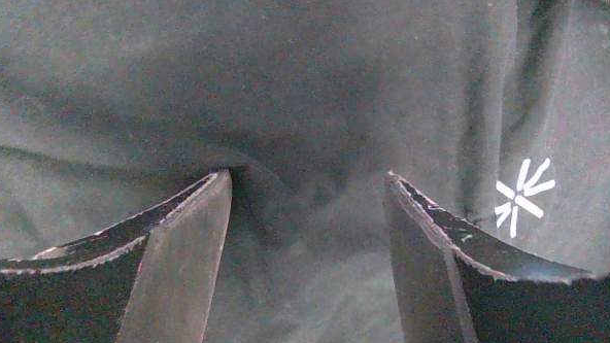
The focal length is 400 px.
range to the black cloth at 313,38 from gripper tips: 2 inches
